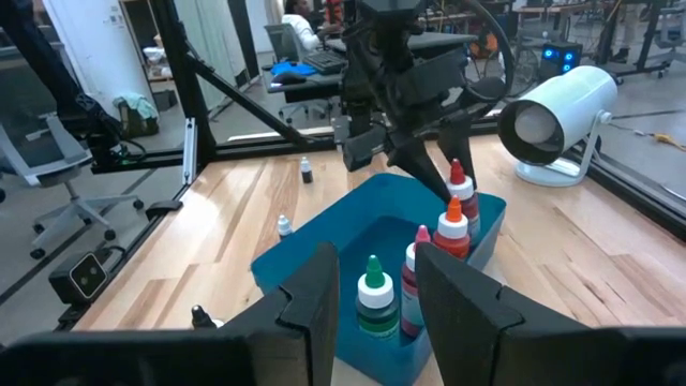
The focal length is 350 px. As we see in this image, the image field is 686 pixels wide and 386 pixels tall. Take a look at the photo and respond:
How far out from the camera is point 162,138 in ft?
12.03

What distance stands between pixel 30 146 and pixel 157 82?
3.37m

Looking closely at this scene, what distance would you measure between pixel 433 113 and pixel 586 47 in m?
4.97

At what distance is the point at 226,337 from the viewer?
35 mm

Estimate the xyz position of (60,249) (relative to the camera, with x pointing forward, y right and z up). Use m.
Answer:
(2.176, -1.795, -0.341)

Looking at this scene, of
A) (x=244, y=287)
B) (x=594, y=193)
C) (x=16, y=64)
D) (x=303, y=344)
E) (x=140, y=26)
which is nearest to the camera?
(x=303, y=344)

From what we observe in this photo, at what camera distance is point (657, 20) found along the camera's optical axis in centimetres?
374.3

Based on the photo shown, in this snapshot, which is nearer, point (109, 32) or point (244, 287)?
point (244, 287)

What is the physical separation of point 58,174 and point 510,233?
2.47 m

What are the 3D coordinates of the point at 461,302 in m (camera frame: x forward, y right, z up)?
(0.072, 0.024, -0.022)

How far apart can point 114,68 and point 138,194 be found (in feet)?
6.45

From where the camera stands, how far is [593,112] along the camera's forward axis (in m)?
0.50

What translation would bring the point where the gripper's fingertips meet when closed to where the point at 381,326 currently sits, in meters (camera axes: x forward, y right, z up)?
(0.160, 0.018, -0.083)

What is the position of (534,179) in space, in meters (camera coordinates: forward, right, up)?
(0.572, 0.314, 0.026)

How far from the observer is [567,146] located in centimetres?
50.2

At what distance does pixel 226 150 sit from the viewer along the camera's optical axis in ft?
2.72

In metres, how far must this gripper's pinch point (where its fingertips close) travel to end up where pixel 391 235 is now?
0.38

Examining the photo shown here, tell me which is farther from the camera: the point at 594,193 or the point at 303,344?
the point at 594,193

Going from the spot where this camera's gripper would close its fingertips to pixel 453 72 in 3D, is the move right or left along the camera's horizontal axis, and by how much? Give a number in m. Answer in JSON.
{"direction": "right", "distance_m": 0.089}

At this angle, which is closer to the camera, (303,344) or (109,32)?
(303,344)

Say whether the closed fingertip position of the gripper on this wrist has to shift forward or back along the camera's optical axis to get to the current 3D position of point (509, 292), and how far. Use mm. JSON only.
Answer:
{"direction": "back", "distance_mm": 38}

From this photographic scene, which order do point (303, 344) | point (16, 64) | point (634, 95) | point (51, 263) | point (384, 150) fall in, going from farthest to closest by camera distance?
point (634, 95) > point (51, 263) > point (16, 64) > point (384, 150) > point (303, 344)

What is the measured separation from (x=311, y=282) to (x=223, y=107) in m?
5.38

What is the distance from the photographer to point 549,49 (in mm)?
3778

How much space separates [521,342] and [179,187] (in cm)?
74.3

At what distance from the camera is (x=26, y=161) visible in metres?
1.91

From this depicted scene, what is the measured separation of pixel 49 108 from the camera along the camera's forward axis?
200.8cm
